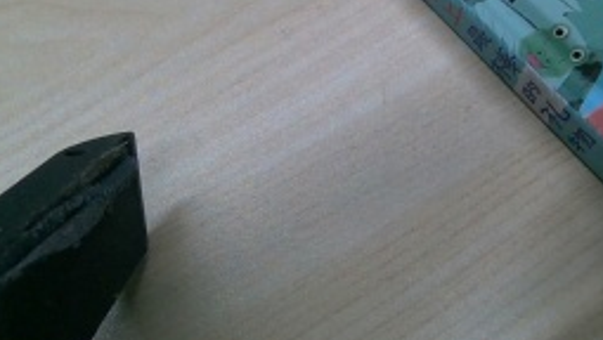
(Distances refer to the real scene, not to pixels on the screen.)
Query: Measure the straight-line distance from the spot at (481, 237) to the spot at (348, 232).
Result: roughly 0.026 metres
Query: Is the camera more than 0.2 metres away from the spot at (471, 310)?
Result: no
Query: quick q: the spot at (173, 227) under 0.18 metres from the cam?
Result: yes
